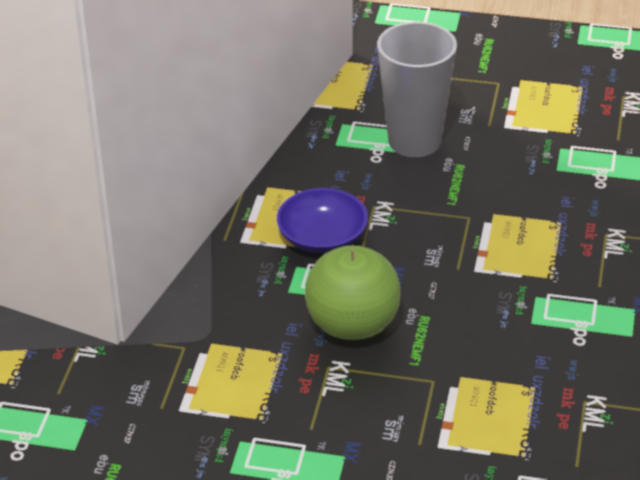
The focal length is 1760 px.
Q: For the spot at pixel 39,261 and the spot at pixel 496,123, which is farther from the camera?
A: The spot at pixel 496,123.
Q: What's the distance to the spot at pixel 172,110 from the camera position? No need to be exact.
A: 1.5 m.
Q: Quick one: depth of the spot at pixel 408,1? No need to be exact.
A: 3.2 m.
